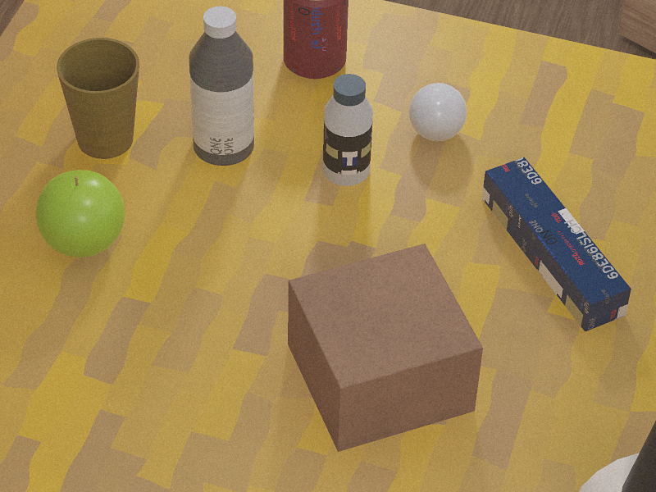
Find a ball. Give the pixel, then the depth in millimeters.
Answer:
(438,111), 1752 millimeters

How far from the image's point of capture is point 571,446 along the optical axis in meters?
1.547

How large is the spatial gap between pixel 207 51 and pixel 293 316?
10.90 inches

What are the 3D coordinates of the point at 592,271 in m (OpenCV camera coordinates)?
(0.237, 0.023, 1.629)

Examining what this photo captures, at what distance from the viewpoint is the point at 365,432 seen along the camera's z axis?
153.2 cm

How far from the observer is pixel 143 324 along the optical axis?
1629mm

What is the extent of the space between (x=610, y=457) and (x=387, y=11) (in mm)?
600

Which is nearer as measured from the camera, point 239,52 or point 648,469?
point 648,469

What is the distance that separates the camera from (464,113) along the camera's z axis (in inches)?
69.57

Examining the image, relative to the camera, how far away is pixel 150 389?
1.579 meters

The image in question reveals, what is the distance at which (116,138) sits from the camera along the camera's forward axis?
1.747 meters

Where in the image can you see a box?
[556, 244]

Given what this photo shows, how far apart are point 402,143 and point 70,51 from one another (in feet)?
1.099

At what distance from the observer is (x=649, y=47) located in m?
2.811

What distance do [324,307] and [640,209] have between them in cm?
37.5

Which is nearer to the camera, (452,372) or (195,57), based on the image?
(452,372)

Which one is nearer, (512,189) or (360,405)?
(360,405)

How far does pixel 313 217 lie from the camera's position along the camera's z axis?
1721mm

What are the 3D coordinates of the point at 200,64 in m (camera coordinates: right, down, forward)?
(-0.118, -0.168, 1.682)
